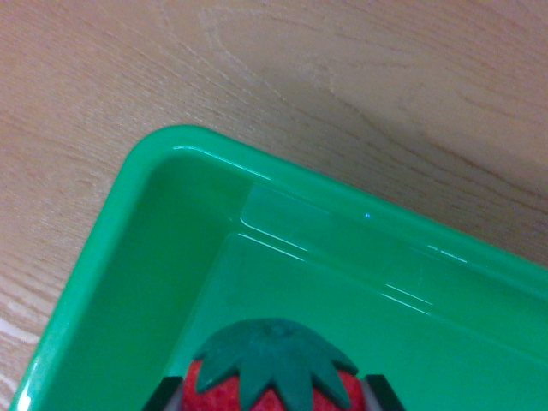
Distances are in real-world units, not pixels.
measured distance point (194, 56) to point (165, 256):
148 millimeters
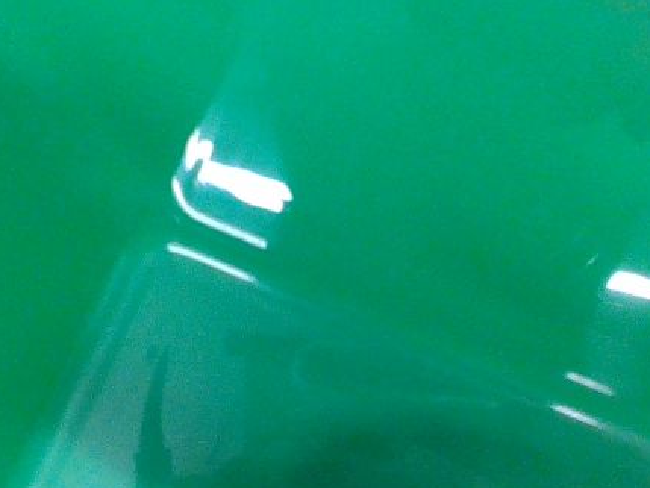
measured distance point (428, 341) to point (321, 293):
22 millimeters
